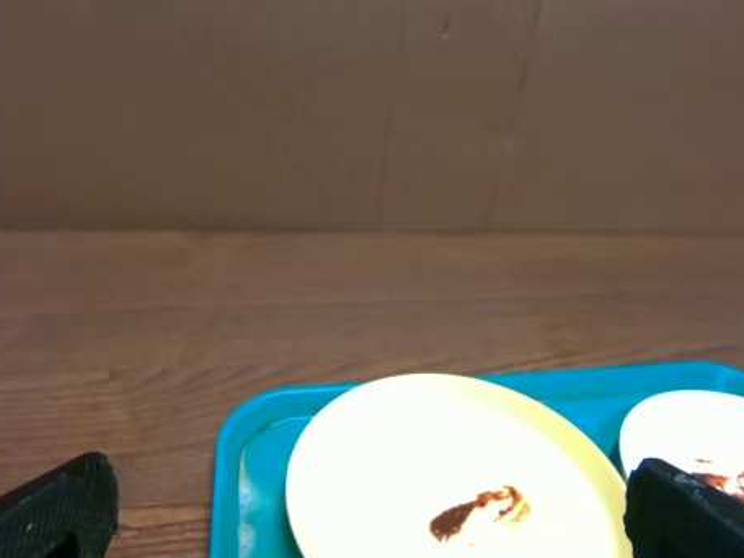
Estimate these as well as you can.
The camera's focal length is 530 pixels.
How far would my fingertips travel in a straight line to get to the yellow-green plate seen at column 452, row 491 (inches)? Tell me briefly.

Something like 8.7 inches.

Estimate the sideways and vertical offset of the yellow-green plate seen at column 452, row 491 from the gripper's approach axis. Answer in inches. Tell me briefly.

Shift 1.8 inches to the right and 6.2 inches down.

